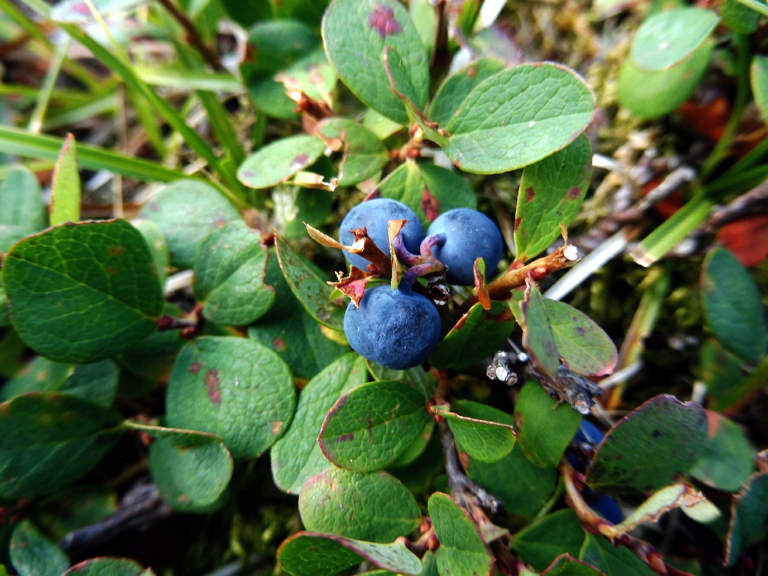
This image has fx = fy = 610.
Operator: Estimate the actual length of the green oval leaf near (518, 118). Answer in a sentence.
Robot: In the real world, the longest dimension of the green oval leaf near (518, 118) is about 1.5 centimetres.
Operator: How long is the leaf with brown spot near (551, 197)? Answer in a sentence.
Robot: Judging from the image, the leaf with brown spot near (551, 197) is about 1.3 centimetres long.
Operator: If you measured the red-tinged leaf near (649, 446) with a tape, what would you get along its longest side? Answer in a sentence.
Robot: The length of the red-tinged leaf near (649, 446) is about 1.3 centimetres.
